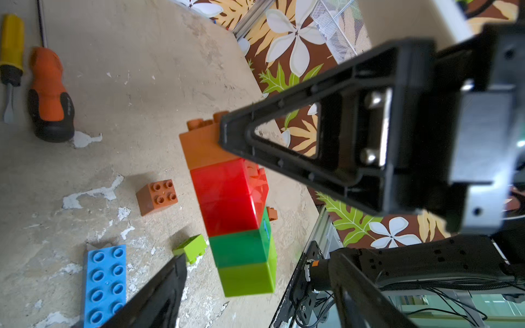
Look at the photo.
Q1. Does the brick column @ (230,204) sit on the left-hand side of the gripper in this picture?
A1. yes

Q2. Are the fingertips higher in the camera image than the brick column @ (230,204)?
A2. No.

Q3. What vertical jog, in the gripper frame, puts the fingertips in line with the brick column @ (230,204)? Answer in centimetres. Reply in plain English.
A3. In the tool frame, the up-or-down offset from the tool line to the brick column @ (230,204) is 2.3 cm up.

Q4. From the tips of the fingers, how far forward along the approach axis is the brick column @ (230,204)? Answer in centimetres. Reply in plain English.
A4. Along the gripper's pointing direction, the brick column @ (230,204) lies ahead of the fingertips by 1.7 cm.

